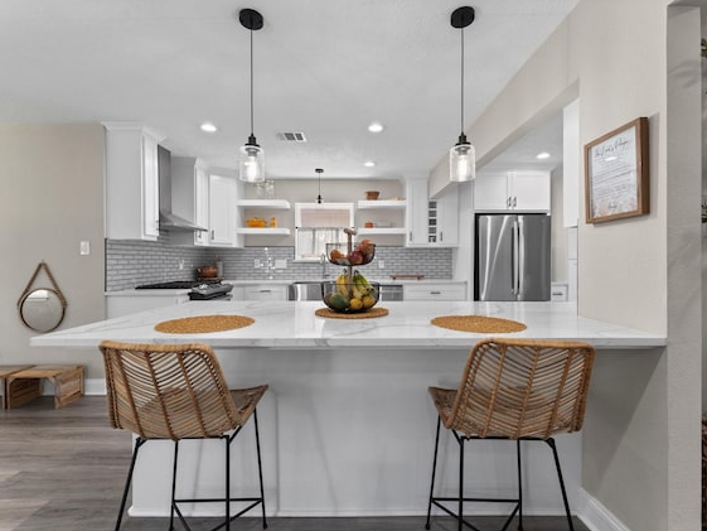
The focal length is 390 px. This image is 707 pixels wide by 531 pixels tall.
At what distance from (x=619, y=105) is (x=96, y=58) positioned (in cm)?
277

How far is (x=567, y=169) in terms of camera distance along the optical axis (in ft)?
7.24

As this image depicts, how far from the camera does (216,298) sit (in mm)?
4326

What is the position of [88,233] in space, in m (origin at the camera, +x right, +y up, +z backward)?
(-2.37, 0.28, -3.48)

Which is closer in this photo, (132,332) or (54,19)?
(132,332)

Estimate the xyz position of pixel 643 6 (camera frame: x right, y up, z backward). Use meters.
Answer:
(1.06, 0.94, -1.40)

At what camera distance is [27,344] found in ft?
11.2

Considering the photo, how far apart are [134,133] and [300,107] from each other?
1634mm

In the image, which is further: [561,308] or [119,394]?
[561,308]

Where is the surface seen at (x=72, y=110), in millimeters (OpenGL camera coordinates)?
(-2261, 1248, -3121)

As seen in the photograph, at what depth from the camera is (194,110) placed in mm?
3096

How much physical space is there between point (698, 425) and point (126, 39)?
3.10 m

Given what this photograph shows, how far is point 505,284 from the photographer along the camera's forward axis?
4.49 m

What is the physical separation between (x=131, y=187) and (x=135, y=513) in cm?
273

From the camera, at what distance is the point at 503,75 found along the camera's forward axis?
96.8 inches

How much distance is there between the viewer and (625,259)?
1508 millimetres

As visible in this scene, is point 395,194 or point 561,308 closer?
point 561,308

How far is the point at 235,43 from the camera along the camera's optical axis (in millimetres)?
2140

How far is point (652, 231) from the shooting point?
1371 mm

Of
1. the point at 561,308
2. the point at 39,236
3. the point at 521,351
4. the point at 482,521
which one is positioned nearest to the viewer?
the point at 521,351

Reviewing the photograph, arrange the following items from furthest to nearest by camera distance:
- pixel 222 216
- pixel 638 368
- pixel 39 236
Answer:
1. pixel 222 216
2. pixel 39 236
3. pixel 638 368

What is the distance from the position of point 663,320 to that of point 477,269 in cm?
340

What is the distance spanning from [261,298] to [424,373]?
3698mm
